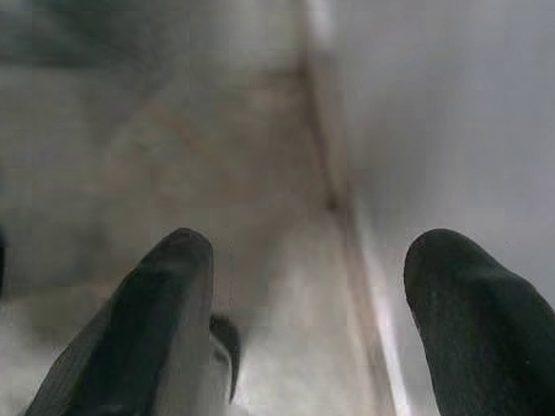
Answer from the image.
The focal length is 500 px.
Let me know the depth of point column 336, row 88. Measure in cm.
63.0 cm
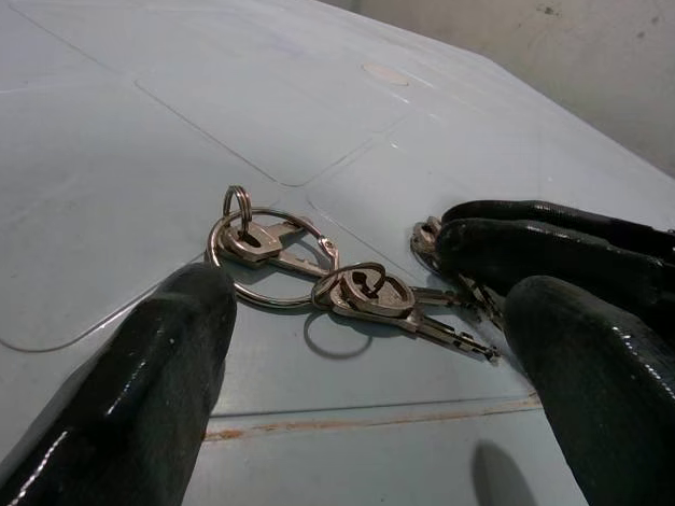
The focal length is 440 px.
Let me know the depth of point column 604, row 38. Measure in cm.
80.9 cm
